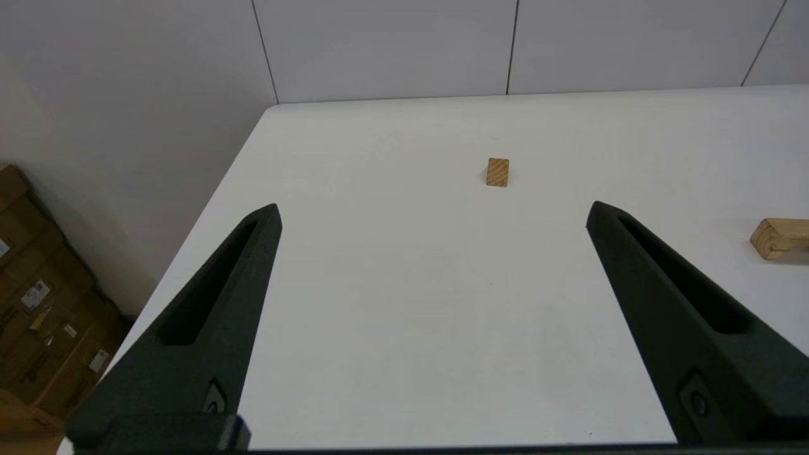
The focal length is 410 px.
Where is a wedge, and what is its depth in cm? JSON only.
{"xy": [497, 172], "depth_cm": 49.7}
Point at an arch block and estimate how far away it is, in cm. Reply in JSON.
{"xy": [780, 236], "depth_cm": 37.4}
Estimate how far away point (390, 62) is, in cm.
66.8
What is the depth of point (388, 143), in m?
0.591
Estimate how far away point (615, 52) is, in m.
0.655
